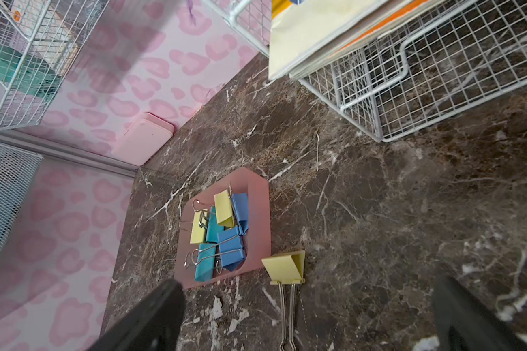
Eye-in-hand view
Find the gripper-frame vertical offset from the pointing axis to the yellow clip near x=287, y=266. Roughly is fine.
down by 0.17 m
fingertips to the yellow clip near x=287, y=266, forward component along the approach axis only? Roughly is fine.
approximately 0.16 m
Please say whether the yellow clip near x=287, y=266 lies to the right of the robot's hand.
no
